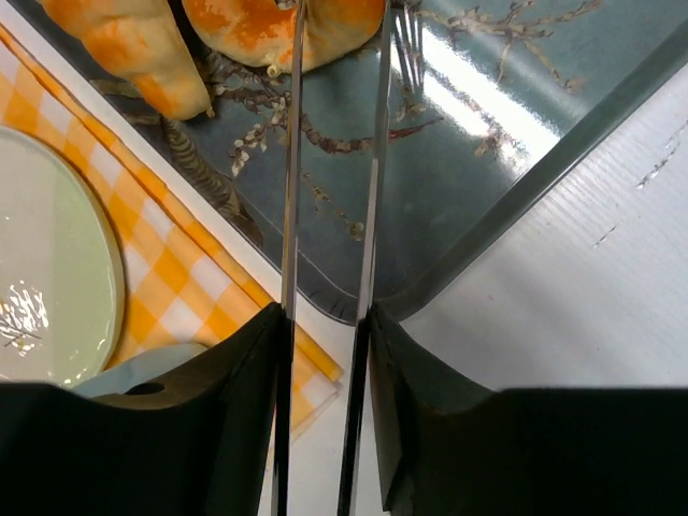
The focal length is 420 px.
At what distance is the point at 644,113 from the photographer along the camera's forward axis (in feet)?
0.614

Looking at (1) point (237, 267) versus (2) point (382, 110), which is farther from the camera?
(1) point (237, 267)

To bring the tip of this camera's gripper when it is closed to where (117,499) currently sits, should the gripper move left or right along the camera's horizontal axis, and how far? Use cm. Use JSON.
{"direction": "left", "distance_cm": 1.7}

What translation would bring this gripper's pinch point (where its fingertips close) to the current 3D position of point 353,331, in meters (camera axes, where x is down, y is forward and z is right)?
(0.023, 0.101, 0.012)

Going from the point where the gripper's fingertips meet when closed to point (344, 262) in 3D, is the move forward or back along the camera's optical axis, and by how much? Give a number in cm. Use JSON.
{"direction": "forward", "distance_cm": 9.0}

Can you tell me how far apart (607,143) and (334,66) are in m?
0.139

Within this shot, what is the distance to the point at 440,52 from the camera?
20.4 cm

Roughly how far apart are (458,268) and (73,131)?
10.12 inches

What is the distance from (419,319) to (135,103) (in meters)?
0.218

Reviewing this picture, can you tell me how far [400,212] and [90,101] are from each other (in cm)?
21.6

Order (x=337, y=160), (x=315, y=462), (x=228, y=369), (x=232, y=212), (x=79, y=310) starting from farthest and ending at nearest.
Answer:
(x=79, y=310) > (x=315, y=462) > (x=232, y=212) > (x=337, y=160) > (x=228, y=369)

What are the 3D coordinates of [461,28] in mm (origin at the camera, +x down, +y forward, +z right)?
(-113, 199, 56)

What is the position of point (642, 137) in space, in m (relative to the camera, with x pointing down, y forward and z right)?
(-0.058, 0.190, 0.136)

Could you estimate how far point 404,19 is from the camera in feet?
0.674

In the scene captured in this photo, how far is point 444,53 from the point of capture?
0.203 m

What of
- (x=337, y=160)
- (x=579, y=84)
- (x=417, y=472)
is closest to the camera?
(x=417, y=472)

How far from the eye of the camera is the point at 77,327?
0.998 feet

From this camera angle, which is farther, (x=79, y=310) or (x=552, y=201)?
(x=79, y=310)

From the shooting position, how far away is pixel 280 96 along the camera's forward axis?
0.759 ft

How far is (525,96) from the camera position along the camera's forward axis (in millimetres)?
197

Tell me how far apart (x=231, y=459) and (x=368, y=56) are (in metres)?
0.201

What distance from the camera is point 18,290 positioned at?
12.44 inches

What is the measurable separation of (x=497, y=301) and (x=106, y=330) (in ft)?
0.855

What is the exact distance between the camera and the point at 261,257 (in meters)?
0.258

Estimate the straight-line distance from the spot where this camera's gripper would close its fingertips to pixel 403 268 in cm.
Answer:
9.0

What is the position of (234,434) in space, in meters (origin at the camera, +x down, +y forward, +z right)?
(0.030, 0.075, -0.020)

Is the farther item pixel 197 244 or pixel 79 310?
pixel 79 310
